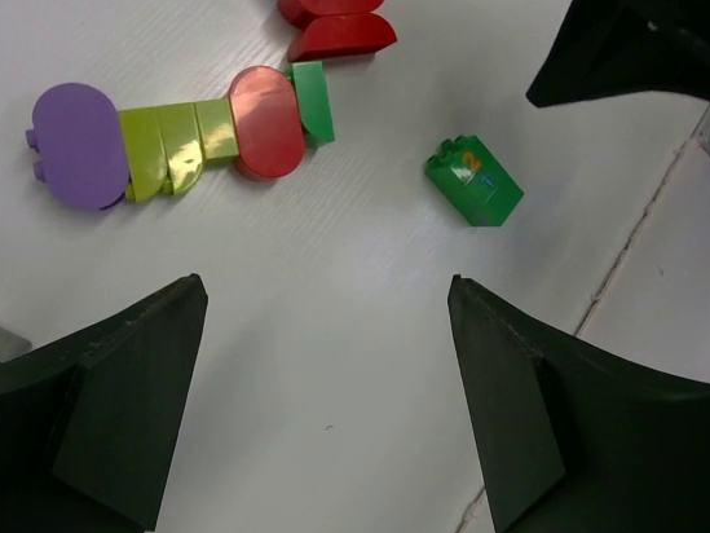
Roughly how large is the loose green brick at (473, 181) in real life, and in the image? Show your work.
Actual size ≈ 6.8 cm
Opposite edges: (440, 144), (506, 218)
Size in pixels = √((506 − 440)² + (218 − 144)²) = 99 px
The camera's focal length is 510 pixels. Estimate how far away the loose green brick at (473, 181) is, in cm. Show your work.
Depth = focal length × actual size ÷ size in pixels = 510 × 6.8 ÷ 99 = 35.0 cm
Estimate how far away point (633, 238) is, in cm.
43.0
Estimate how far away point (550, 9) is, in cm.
40.1
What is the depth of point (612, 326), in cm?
41.8
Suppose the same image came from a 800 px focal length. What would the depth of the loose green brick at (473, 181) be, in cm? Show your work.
Depth = focal length × actual size ÷ size in pixels = 800 × 6.8 ÷ 99 = 54.9 cm
